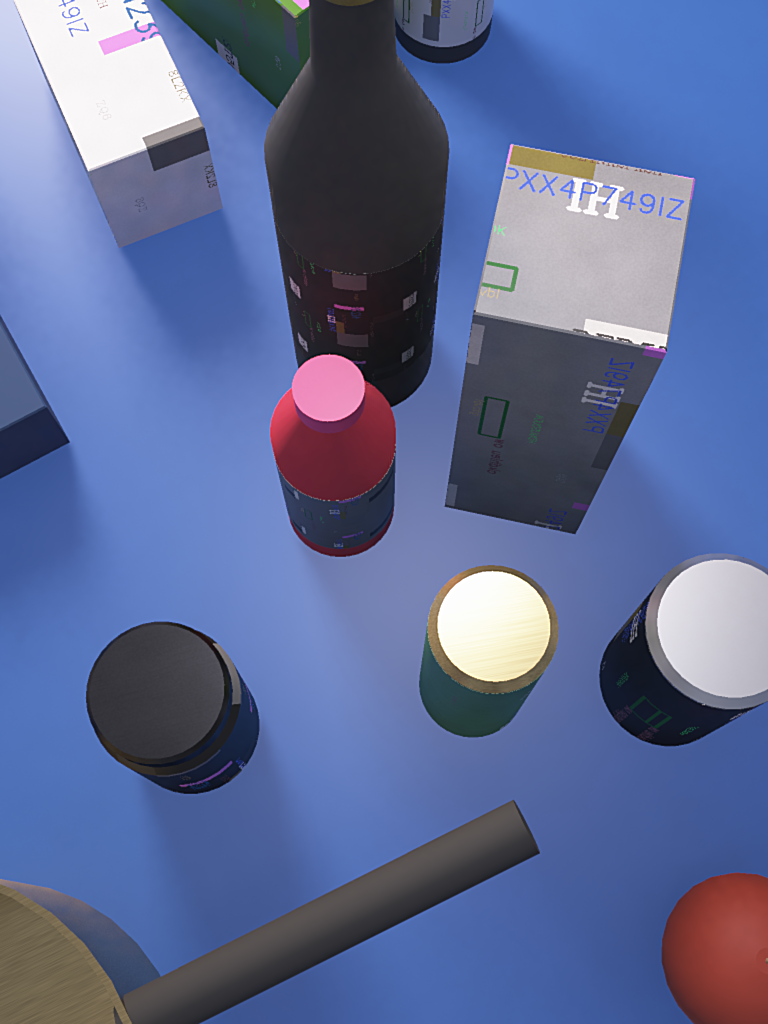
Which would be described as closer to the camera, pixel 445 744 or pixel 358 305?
pixel 358 305

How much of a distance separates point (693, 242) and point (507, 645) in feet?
1.059

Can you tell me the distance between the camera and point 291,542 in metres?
0.633

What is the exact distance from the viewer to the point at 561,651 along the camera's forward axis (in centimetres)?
61.5

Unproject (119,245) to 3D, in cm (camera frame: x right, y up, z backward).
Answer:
(-15.1, 15.2, -68.6)

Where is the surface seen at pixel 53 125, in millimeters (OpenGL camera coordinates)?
(-197, 230, -716)

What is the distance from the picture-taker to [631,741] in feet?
1.970

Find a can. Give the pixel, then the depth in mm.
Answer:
(485, 649), 479 mm

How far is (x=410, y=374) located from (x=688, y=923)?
0.299m

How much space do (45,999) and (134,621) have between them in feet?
0.600

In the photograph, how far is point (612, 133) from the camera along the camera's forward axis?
71.4 cm

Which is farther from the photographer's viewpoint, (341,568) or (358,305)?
(341,568)

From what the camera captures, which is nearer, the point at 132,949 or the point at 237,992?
the point at 237,992

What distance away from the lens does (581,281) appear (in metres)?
0.437

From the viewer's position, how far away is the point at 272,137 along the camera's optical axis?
483mm

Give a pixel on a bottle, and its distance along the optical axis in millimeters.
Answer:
(335,457), 518 millimeters

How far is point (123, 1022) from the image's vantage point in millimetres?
453

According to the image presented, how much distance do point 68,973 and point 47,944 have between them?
0.055 ft

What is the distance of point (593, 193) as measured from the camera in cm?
44.9
